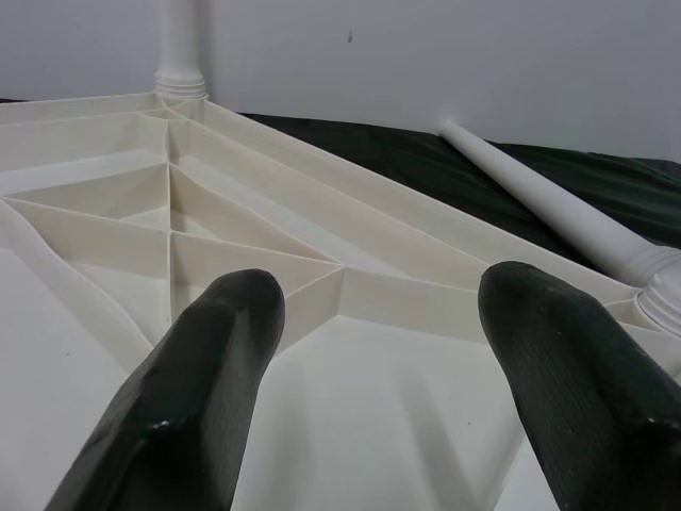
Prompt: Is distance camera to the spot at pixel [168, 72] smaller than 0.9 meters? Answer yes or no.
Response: yes

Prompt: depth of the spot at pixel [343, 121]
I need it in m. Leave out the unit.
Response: 0.585

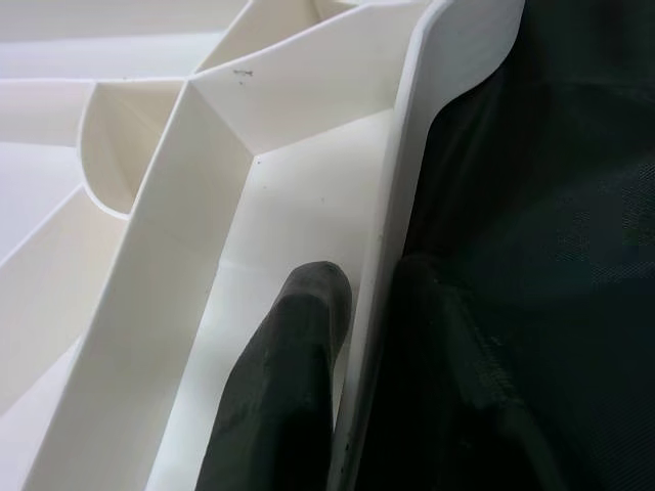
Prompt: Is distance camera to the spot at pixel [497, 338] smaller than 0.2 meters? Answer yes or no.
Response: yes

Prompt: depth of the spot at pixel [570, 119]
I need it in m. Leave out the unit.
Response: 0.104

